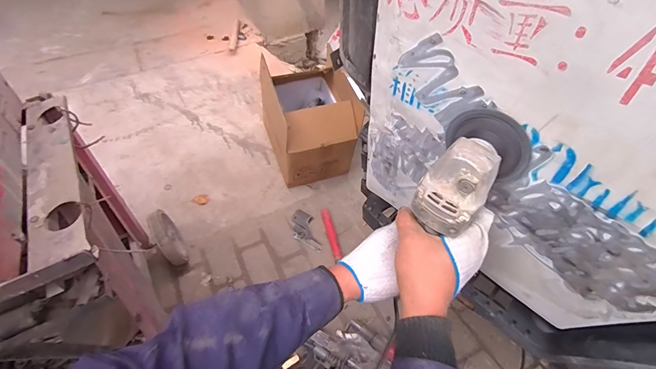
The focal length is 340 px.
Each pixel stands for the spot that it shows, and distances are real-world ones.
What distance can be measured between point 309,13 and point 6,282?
168.4 centimetres

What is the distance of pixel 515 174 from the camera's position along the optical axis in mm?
372

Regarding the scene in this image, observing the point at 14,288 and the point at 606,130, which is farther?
the point at 14,288

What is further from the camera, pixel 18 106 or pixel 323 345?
pixel 323 345

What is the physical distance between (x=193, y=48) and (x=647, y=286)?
181.2 cm

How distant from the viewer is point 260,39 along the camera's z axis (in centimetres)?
173.7

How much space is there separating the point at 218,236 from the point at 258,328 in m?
0.860

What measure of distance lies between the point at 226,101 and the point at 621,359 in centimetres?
150.7

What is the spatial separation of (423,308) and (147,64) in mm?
1710

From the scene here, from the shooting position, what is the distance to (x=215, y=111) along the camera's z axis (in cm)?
146.4

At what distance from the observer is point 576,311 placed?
415mm

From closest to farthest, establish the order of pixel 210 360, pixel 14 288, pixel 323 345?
pixel 210 360
pixel 14 288
pixel 323 345

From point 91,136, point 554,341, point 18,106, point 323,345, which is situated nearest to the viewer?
point 554,341

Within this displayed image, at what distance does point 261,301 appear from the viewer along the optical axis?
0.401 meters

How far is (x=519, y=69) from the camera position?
12.54 inches

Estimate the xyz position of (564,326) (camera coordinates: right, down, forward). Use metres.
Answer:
(0.315, 0.189, 0.450)

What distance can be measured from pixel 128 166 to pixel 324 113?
0.798 meters

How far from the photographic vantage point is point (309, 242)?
112.2 cm

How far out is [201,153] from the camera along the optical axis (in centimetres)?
133.1

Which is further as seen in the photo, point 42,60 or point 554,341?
point 42,60

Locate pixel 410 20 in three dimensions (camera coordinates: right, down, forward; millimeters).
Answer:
(92, -185, 379)

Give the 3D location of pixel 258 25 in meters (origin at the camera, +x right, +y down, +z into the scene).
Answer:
(-0.338, -0.779, 1.655)

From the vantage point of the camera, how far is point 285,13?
168.2 centimetres
